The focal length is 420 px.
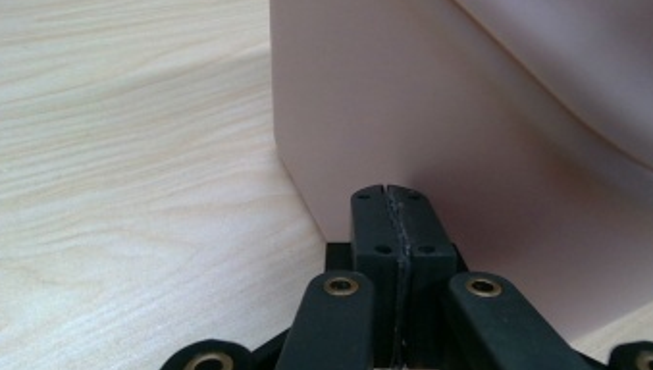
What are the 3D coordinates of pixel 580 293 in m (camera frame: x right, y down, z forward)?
(0.049, 0.021, 0.076)

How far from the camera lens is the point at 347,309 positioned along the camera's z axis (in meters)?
0.068

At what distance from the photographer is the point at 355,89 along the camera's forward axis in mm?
107

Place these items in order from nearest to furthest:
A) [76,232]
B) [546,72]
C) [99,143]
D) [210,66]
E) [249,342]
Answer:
[546,72] < [249,342] < [76,232] < [99,143] < [210,66]

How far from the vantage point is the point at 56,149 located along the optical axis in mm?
205

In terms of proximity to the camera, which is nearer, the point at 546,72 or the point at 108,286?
the point at 546,72

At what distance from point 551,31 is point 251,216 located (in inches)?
5.96

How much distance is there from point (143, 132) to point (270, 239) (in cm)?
9.0

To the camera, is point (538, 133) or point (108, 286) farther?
point (108, 286)

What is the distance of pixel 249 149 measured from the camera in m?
0.215

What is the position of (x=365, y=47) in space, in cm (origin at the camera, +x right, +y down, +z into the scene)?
(0.9, -3.1, 9.5)

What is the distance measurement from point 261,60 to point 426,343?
0.218 metres

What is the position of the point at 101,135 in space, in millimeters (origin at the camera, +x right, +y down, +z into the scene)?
(-110, -24, 212)

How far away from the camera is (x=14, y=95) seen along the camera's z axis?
22.4 cm

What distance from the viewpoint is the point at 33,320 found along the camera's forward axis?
15.5 cm

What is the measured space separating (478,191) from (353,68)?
44mm

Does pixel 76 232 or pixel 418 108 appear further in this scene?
pixel 76 232

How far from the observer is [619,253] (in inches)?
2.56

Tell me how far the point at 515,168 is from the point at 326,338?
43mm

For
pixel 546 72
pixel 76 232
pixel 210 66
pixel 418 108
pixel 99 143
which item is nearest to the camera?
pixel 546 72

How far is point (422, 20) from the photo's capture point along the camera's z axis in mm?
77

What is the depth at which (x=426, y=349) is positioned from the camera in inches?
3.14

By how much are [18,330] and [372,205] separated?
14.0 cm
